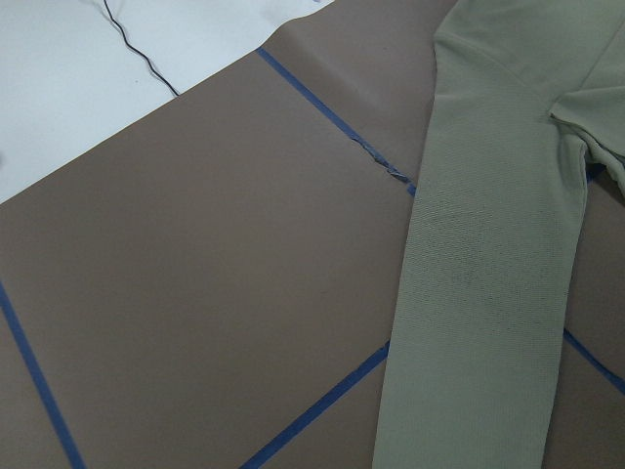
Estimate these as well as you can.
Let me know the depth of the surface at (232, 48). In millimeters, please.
748
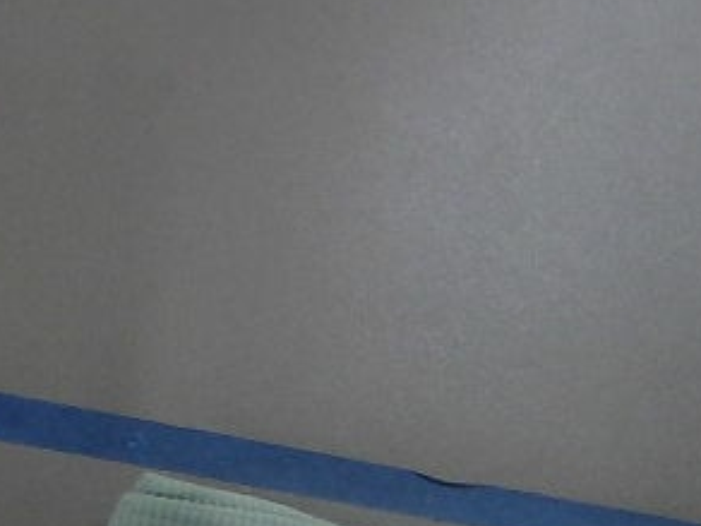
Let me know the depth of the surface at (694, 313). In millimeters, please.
292
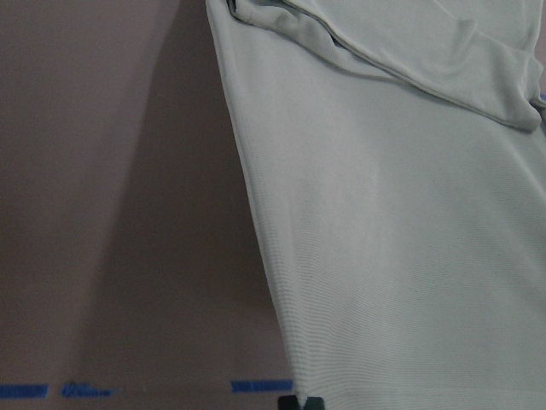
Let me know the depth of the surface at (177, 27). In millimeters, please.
363
